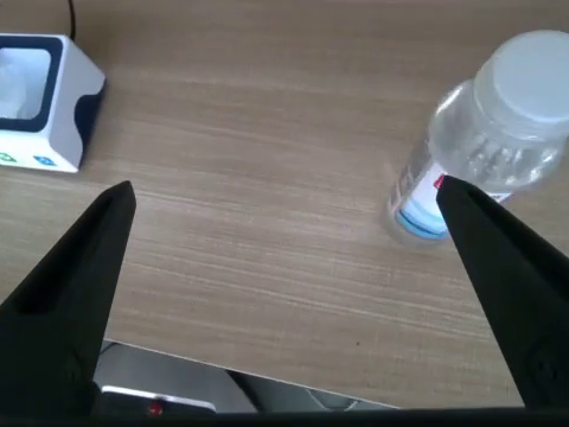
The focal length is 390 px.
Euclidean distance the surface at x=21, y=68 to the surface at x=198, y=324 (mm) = 284
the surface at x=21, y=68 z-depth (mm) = 335
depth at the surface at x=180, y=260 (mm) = 340
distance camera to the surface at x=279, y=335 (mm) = 323
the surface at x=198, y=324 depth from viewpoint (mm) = 325
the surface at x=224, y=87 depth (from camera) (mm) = 395
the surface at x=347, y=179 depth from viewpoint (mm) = 357
